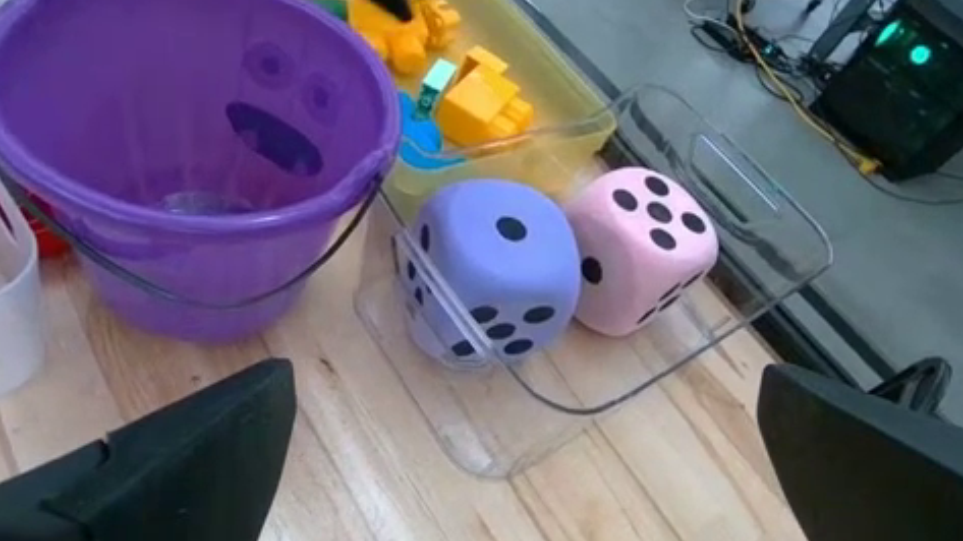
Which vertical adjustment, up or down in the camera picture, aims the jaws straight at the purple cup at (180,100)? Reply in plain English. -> Up from the camera's view.
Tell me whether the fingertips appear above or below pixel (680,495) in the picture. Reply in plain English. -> In the picture, the fingertips are above pixel (680,495).
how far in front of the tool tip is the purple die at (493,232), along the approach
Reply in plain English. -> About 0.23 metres.
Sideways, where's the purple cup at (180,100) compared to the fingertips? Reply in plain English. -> Roughly 0.17 metres left for the purple cup at (180,100).
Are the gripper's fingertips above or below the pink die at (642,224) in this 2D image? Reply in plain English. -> The gripper's fingertips appear below the pink die at (642,224) in the 2D image.
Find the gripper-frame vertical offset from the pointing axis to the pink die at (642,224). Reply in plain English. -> The TCP, moving up or down in the tool frame to center on the pink die at (642,224), needs to go 0.05 metres down.
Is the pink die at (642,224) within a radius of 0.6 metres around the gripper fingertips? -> yes
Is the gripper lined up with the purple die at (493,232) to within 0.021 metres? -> no
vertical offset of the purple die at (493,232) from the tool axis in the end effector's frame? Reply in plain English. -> For the arm to point straight at the purple die at (493,232), its up/down shift in the gripper frame is 0.04 metres down.
